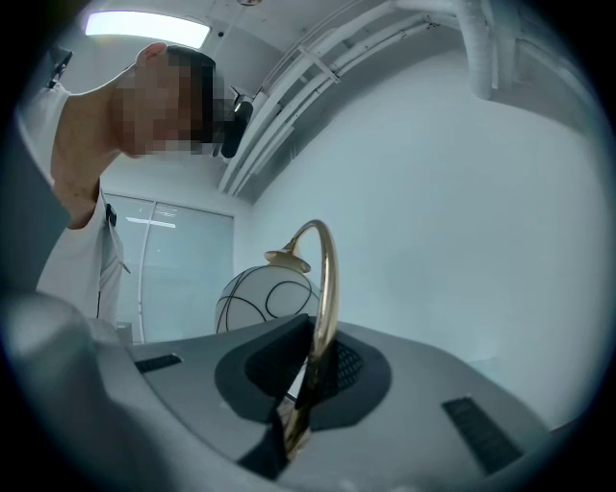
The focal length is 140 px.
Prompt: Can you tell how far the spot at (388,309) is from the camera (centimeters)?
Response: 67.5

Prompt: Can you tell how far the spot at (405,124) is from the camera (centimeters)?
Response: 70.1

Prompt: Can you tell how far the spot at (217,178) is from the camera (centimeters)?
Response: 194.0

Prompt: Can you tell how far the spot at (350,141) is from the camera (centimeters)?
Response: 101.9

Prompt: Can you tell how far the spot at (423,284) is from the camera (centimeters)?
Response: 57.7

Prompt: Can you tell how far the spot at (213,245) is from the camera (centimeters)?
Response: 169.6

